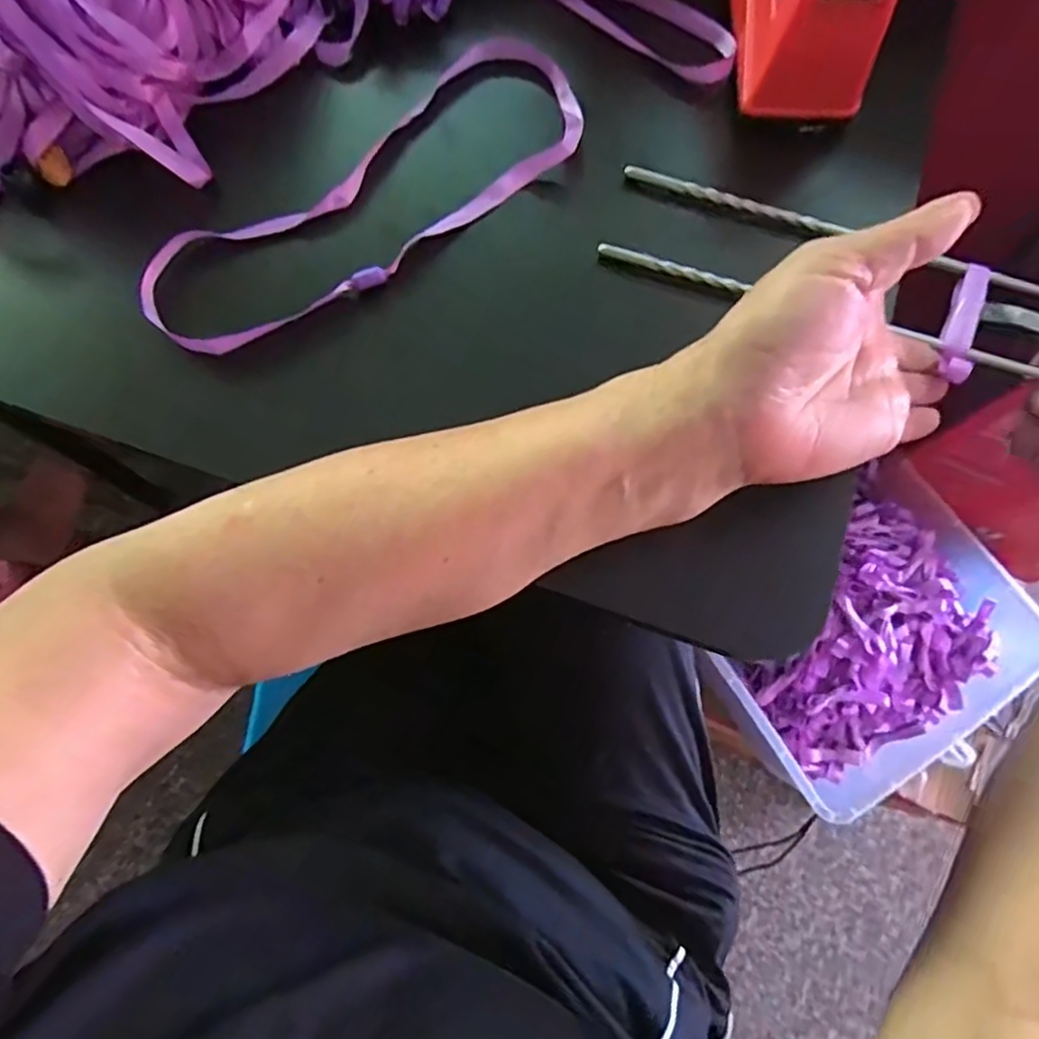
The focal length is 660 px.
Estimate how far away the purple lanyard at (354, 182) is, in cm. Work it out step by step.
Opposite edges: (163, 333), (566, 75)
Physical size ≈ 24.2 cm
Size in the image = √((566 - 163)² + (333 - 75)²) = 479 px
Distance = focal length × physical size / size in the image = 660 × 24.2 / 479 = 33.3 cm
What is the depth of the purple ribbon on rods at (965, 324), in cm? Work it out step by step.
Opposite edges: (974, 264), (950, 383)
Physical size ≈ 5.7 cm
Size in the image = √((974 - 950)² + (383 - 264)²) = 121 px
Distance = focal length × physical size / size in the image = 660 × 5.7 / 121 = 31.1 cm
